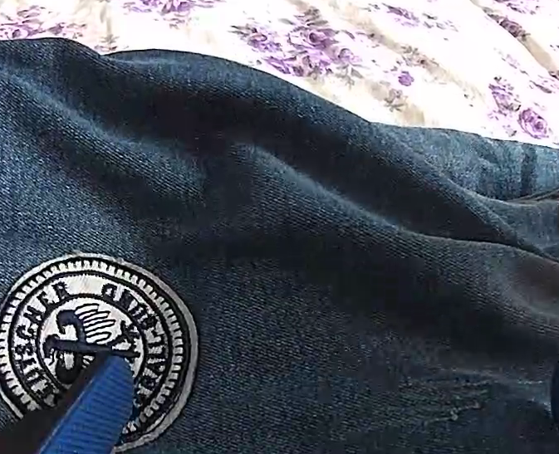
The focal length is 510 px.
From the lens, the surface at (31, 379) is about 0.10 meters away.
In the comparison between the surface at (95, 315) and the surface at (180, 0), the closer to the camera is the surface at (95, 315).
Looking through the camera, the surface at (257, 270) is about 0.13 meters away.
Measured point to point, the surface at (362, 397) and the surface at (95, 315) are 0.07 meters apart.
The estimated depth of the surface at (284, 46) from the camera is 0.26 meters.
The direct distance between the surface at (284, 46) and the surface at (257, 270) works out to 0.17 meters.
